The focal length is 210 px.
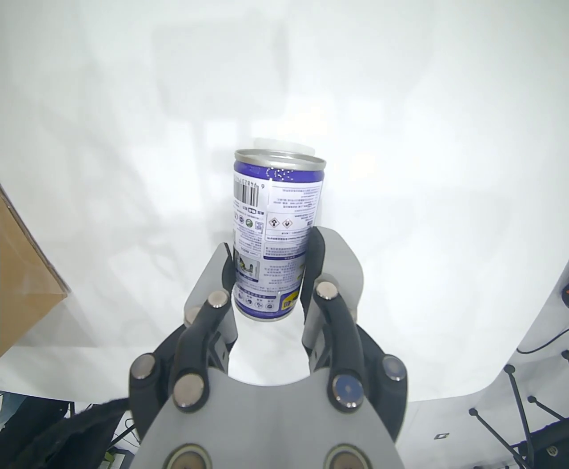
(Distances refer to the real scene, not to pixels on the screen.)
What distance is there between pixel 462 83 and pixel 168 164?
174 mm

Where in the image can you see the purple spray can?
(278, 209)

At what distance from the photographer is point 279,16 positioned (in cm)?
9.6

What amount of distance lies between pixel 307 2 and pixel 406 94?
0.068m

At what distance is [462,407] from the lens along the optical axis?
49.29 inches

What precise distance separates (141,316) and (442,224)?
0.264m

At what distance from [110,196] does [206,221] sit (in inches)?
2.63

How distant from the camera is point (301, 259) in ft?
0.361

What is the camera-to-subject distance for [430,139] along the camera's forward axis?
11.9cm

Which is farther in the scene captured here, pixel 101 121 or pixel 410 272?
pixel 410 272

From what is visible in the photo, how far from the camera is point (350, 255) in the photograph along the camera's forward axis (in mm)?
98

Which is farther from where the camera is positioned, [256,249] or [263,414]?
[256,249]

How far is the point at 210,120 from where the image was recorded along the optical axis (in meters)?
0.119

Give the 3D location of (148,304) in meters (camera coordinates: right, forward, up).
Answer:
(-0.117, 0.192, -0.065)

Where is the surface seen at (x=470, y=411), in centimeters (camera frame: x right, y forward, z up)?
(123.9, 124.6, -114.6)

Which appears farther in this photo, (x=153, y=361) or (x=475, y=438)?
(x=475, y=438)

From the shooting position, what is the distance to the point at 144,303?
191 millimetres

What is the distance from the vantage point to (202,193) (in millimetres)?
141
